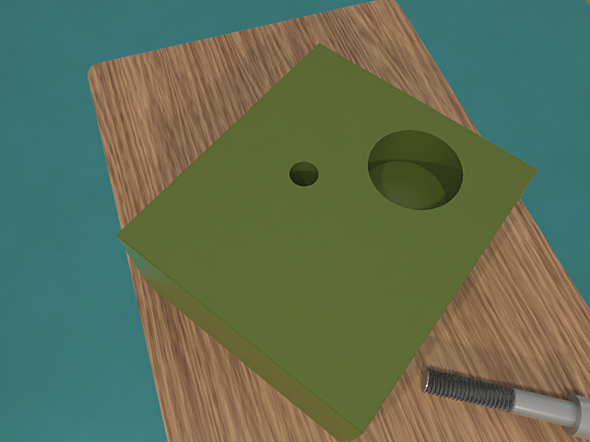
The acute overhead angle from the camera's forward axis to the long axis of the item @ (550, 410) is 80°.
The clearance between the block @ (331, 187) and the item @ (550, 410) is 11 millimetres.
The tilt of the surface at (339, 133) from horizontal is 0°.
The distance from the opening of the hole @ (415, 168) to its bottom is 27 millimetres.
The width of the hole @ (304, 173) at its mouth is 14 millimetres.
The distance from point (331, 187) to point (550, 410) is 144 millimetres.
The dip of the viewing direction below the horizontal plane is 63°.
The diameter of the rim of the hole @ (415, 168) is 45 millimetres.
